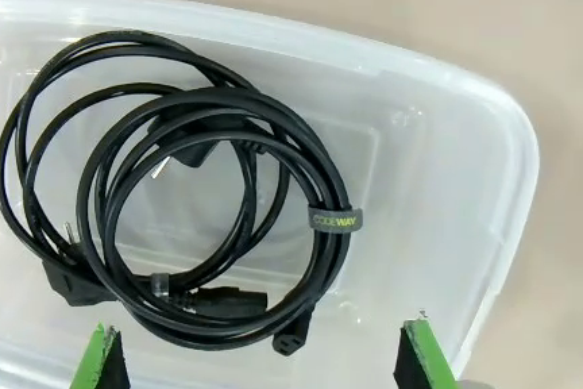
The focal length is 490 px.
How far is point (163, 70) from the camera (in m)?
0.286
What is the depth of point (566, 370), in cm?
36.4
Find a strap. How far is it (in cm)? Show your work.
Pixel: (334, 218)
Edge pixels: (309, 221), (362, 221)
Size in the image = 362 - 309 = 53 px
Physical size ≈ 2.9 cm
Distance = focal length · physical size / size in the image = 490 · 2.9 / 53 = 26.8 cm
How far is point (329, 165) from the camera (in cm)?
25.3
